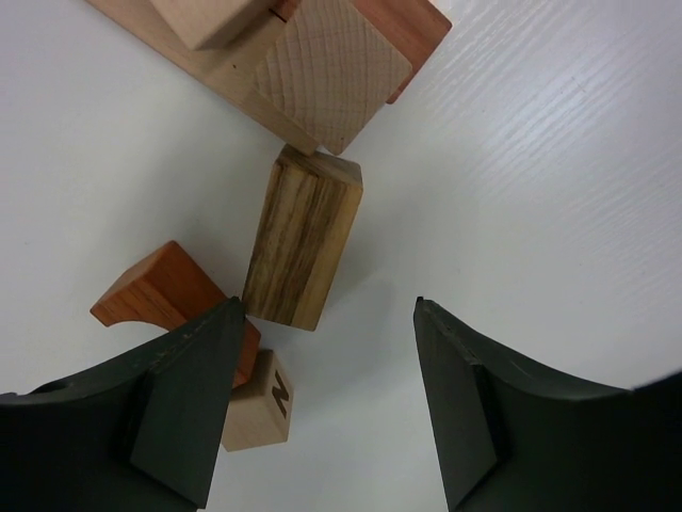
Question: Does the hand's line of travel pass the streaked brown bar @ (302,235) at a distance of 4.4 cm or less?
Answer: yes

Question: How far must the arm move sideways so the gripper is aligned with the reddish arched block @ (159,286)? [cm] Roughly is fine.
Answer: I'd say 6 cm left.

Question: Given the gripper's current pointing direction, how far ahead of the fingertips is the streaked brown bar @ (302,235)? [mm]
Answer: Roughly 13 mm ahead of the tips.

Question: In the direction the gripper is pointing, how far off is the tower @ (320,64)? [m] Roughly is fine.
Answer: Estimated 0.02 m.

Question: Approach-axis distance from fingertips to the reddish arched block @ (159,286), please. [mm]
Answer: Something like 7 mm.

